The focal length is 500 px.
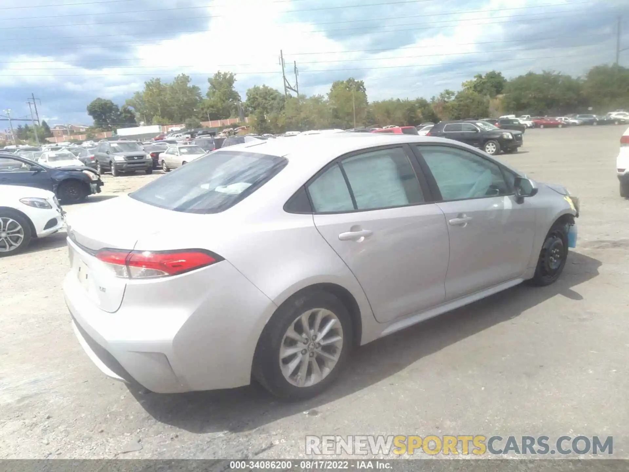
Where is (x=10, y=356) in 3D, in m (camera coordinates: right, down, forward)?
(-2.51, 1.00, 4.10)

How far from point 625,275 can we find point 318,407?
4035mm

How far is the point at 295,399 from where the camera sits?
10.3 ft

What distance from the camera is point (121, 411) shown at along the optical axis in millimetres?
3209

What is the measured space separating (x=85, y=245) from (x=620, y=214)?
8502 mm

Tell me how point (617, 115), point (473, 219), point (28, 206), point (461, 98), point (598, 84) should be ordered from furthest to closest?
point (461, 98), point (617, 115), point (598, 84), point (28, 206), point (473, 219)

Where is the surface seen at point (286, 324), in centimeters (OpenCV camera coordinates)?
(-17, 52, 294)

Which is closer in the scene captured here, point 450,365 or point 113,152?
point 450,365

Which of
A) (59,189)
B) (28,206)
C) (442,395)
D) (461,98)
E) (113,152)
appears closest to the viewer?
(442,395)

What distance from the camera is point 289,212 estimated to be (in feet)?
10.1

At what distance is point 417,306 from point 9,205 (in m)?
6.73

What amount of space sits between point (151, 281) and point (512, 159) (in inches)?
835

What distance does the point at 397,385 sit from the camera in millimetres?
3377

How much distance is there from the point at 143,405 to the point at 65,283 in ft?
3.47

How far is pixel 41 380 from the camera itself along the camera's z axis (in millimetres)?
3670

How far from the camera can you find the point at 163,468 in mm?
2650

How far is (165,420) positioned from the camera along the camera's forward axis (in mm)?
3104

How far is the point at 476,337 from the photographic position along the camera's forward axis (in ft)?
13.2

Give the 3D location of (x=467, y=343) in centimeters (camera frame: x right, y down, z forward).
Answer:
(122, 85, 395)

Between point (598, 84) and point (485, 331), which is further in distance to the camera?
point (598, 84)

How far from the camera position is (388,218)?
3.45 m

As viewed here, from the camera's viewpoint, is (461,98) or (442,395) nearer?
(442,395)

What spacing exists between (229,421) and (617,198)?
9645 millimetres
